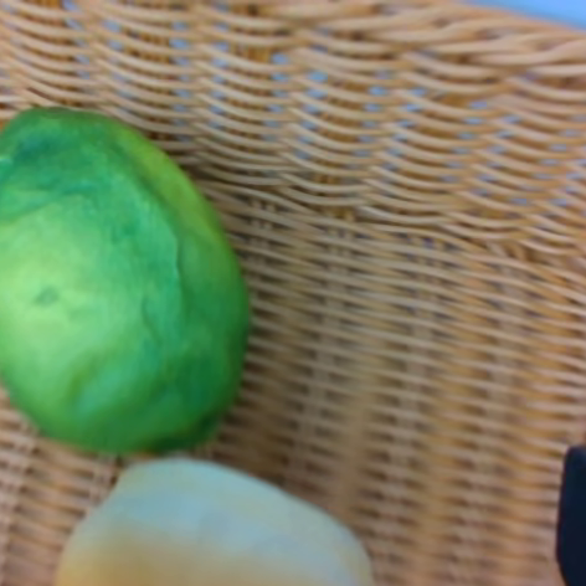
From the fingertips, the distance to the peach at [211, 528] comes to 0.04 m.
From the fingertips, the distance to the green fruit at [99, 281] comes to 0.07 m.
